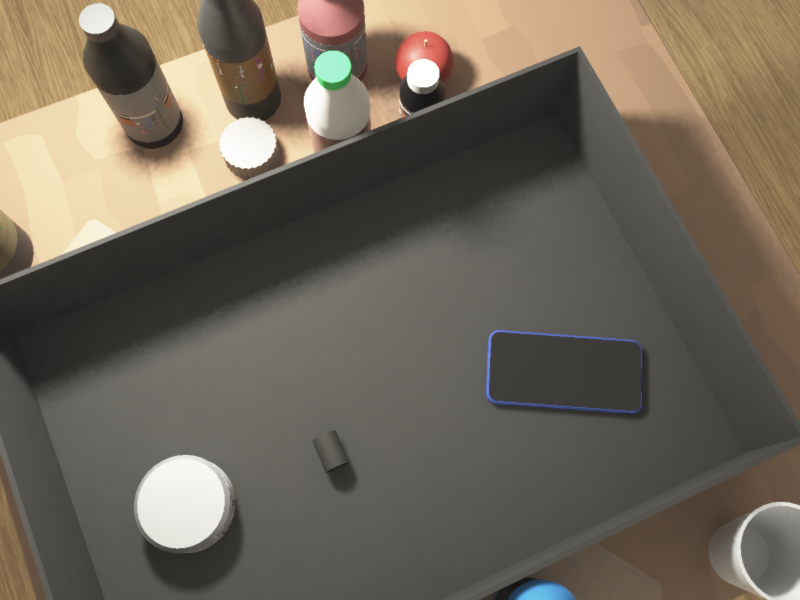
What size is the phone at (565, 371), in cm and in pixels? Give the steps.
Real size ≈ 14.8 cm
Opposite edges: (487, 366), (642, 377)
Size in the image = √((642 - 487)² + (377 - 366)²) = 155 px
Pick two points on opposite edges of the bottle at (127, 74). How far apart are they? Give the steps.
Real size ≈ 5.8 cm
Opposite edges: (99, 89), (156, 60)
Size in the image = √((156 - 99)² + (89 - 60)²) = 64 px
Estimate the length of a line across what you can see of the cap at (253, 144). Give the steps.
Real size ≈ 5.6 cm
Opposite edges: (223, 157), (275, 136)
Size in the image = √((275 - 223)² + (157 - 136)²) = 56 px
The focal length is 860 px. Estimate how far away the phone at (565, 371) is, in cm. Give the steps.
Distance = focal length × real size / size in the image = 860 × 14.8 / 155 = 82.1 cm
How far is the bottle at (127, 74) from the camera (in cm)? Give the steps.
Distance = focal length × real size / size in the image = 860 × 5.8 / 64 = 77.9 cm
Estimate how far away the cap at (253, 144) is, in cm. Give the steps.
Distance = focal length × real size / size in the image = 860 × 5.6 / 56 = 86.0 cm
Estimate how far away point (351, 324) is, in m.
0.844
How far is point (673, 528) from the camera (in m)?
0.795
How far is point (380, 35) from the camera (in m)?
0.941
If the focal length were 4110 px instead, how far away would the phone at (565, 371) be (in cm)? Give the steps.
Distance = focal length × real size / size in the image = 4110 × 14.8 / 155 = 392.4 cm
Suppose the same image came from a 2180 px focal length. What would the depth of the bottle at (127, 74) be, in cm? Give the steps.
Distance = focal length × real size / size in the image = 2180 × 5.8 / 64 = 197.6 cm
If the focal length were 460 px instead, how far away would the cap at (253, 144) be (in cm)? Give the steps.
Distance = focal length × real size / size in the image = 460 × 5.6 / 56 = 46.0 cm
